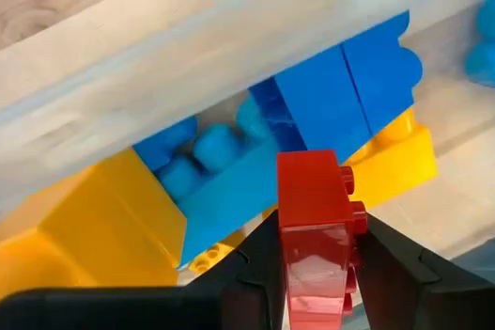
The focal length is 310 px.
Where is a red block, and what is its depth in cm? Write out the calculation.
Position in the image: (322, 219)
Edge pixels: (282, 244), (353, 239)
Size in pixels = √((353 - 282)² + (244 - 239)²) = 71 px
Actual size ≈ 1.9 cm
Distance = focal length × actual size / size in pixels = 310 × 1.9 / 71 = 8.3 cm
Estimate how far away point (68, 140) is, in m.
0.18
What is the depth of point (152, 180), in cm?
15.8
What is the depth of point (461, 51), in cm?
20.8
